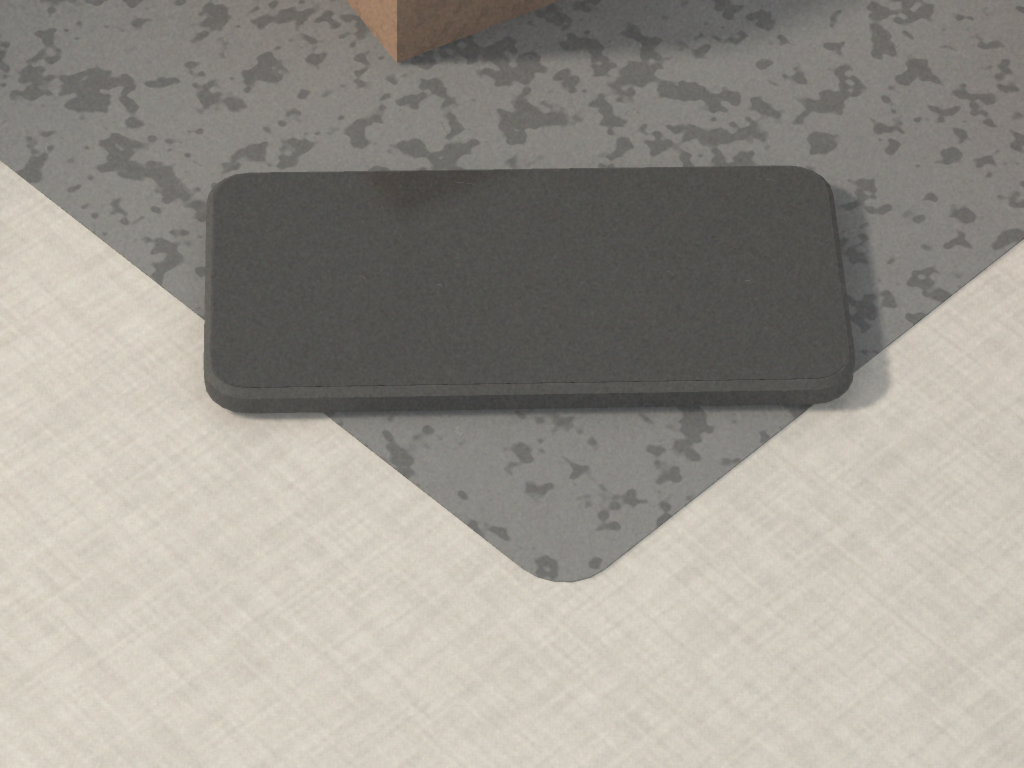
Pixel <927, 266> appears at a camera distance of 90.1 cm.
The distance from the phone near <524, 289> to pixel <421, 636> is 9.8 cm.
The Euclidean distance from pixel <507, 202> to pixel <418, 336> measures 4.8 cm.
From where the picture was taken, the phone near <524, 289> is about 88.1 cm away.
The distance between the lens and pixel <507, 202> is 90.0 cm.
